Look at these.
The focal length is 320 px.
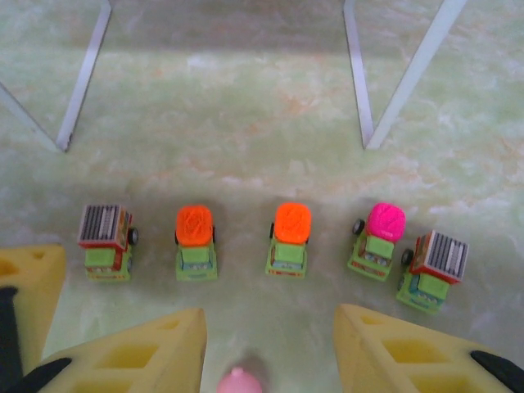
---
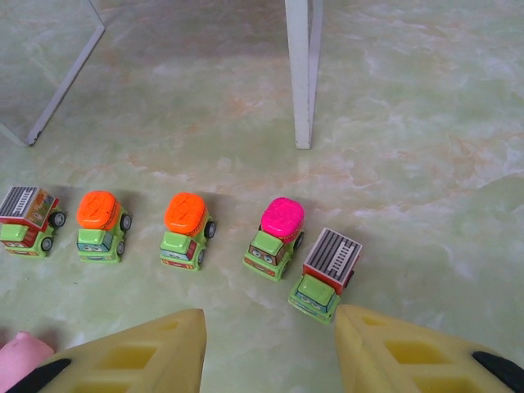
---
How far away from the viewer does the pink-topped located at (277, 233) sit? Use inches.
I'd estimate 8.2 inches.
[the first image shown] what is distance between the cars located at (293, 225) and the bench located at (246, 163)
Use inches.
It comes to 3.4 inches.
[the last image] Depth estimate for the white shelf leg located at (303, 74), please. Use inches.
It's 8.2 inches away.
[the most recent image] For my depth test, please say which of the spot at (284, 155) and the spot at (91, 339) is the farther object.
the spot at (284, 155)
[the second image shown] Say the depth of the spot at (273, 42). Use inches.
It's 14.3 inches away.
